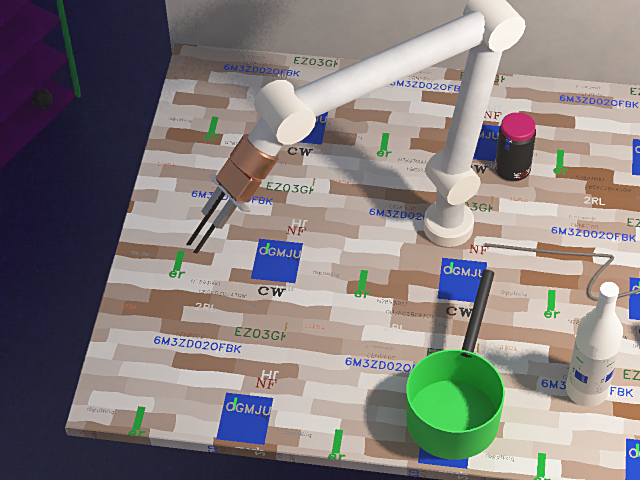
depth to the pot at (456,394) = 2.73 m.
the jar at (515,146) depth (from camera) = 2.95 m.
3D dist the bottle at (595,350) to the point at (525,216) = 0.48 m.
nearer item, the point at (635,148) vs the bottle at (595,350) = The bottle at (595,350).
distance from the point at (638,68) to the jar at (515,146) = 0.39 m.
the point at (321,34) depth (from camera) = 3.22 m.
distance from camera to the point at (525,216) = 2.98 m.
